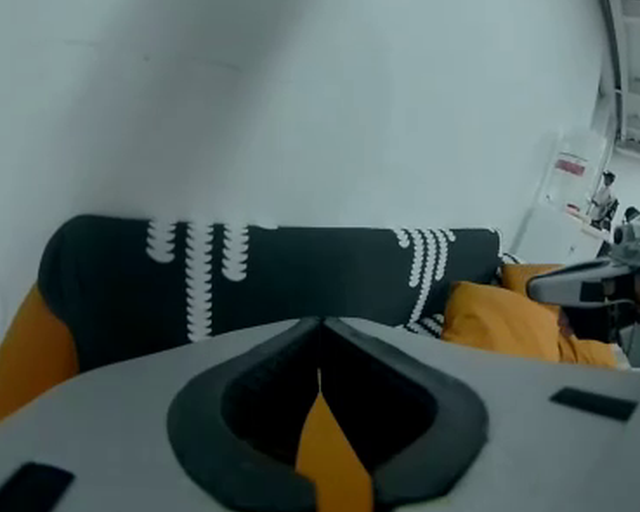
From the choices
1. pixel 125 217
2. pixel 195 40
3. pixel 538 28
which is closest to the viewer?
pixel 195 40

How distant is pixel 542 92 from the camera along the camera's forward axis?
84.0 centimetres

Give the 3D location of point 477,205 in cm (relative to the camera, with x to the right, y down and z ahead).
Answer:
(63.4, -17.5, 94.2)

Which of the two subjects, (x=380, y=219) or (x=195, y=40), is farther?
(x=380, y=219)

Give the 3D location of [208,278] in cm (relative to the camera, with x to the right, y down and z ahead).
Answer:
(-19.5, 4.5, 45.0)

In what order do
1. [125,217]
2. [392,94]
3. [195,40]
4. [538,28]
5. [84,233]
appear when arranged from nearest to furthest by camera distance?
[195,40] → [84,233] → [125,217] → [392,94] → [538,28]

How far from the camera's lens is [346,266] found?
2.013 feet

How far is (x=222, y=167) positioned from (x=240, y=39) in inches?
8.84

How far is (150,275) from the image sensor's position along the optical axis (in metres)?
0.394

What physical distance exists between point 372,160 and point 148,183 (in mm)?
472

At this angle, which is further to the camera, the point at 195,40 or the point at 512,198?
the point at 512,198

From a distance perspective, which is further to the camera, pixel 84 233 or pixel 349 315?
pixel 349 315

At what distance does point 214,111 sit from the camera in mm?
365

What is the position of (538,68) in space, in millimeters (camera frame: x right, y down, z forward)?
(981, -744, 739)

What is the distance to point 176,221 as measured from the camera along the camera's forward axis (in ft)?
1.419

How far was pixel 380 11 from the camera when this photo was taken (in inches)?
14.71

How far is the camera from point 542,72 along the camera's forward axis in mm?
768

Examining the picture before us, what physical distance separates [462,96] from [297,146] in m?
0.540

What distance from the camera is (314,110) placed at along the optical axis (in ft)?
1.454

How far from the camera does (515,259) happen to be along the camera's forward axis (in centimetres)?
109.4

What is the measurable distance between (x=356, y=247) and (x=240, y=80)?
17.34 inches

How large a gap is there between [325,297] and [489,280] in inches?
35.17

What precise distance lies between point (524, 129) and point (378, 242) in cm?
92.4
